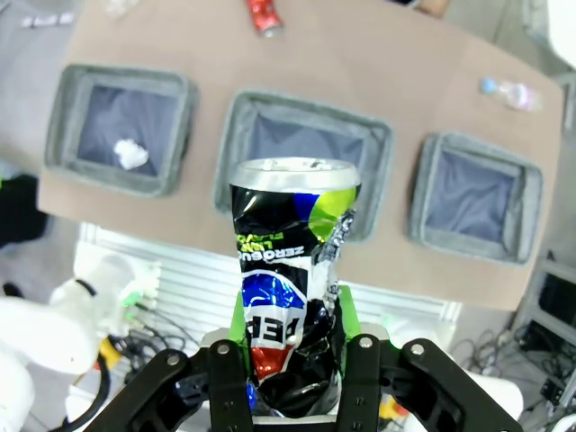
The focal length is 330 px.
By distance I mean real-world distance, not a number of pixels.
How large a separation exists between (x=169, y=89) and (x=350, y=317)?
596mm

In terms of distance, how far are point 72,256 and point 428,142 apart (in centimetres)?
169.9

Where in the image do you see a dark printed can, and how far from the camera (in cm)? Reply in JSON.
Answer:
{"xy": [292, 270], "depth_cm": 11.0}

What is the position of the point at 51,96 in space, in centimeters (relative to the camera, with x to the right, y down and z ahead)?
(-128.6, -71.0, 137.8)

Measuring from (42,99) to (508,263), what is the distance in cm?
213.3

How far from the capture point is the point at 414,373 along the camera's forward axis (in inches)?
3.59

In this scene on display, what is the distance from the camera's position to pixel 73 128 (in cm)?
57.5

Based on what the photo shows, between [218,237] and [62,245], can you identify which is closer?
[218,237]

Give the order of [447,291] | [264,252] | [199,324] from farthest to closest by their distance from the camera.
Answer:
1. [199,324]
2. [447,291]
3. [264,252]

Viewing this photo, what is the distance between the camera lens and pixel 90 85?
1.846ft

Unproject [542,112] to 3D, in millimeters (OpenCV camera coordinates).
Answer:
(632, -279, 599)

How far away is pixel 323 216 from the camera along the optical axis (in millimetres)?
106

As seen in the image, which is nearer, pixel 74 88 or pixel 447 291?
pixel 74 88

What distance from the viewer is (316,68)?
584 mm

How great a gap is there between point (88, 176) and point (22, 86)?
5.177ft

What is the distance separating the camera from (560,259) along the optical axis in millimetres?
1589

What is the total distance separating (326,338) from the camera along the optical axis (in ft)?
0.40

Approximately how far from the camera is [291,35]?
57.1 cm
